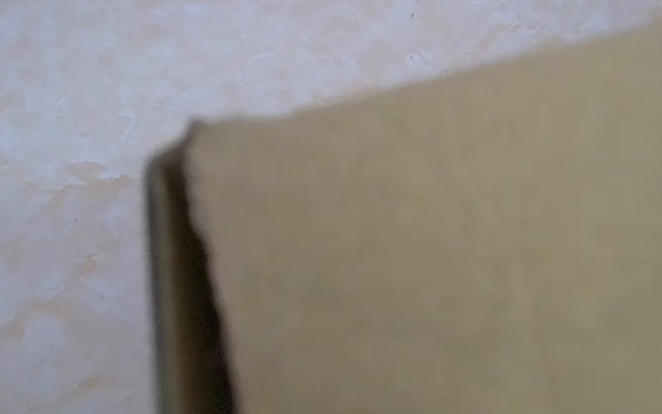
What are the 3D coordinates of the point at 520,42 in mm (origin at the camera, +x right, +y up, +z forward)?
(154, 124, 480)

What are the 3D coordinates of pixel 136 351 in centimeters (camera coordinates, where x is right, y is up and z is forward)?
(-11.7, -8.1, 31.8)

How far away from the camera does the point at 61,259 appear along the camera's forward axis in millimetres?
345

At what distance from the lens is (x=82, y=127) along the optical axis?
402 millimetres

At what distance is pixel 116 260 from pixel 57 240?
4.3 cm

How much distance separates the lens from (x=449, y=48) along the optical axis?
47.1cm

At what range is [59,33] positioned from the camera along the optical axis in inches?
17.73

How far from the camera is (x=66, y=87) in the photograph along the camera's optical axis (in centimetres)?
42.0

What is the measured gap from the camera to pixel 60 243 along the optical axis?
35.1 cm

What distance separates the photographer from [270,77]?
440mm

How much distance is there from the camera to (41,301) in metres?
0.330

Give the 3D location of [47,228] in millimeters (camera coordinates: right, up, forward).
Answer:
(-190, -14, 356)

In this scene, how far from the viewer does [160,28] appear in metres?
0.461
